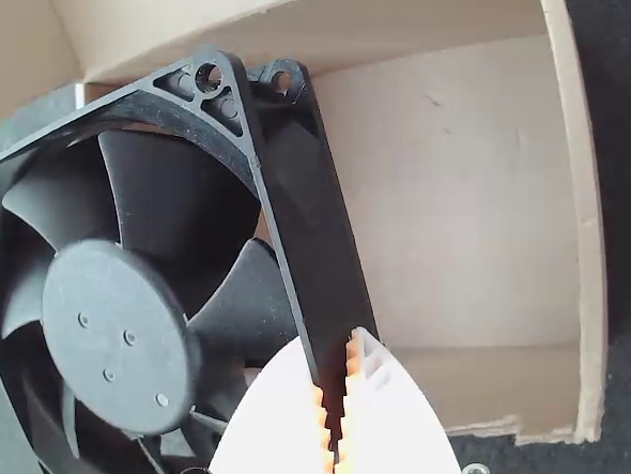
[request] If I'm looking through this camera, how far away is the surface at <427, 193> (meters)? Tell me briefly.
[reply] Seen from the camera, the surface at <427, 193> lies at a depth of 0.239 meters.
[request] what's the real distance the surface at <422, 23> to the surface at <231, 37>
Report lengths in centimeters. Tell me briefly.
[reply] The straight-line distance between the surface at <422, 23> and the surface at <231, 37> is 6.6 centimeters.
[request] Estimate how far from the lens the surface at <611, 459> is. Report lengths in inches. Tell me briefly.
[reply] From the lens, the surface at <611, 459> is about 8.1 inches away.
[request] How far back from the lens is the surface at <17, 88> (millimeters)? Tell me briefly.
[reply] The surface at <17, 88> is at a depth of 175 millimeters.
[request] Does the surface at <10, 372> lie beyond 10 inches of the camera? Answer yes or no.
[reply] No.
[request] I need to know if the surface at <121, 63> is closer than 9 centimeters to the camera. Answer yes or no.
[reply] No.
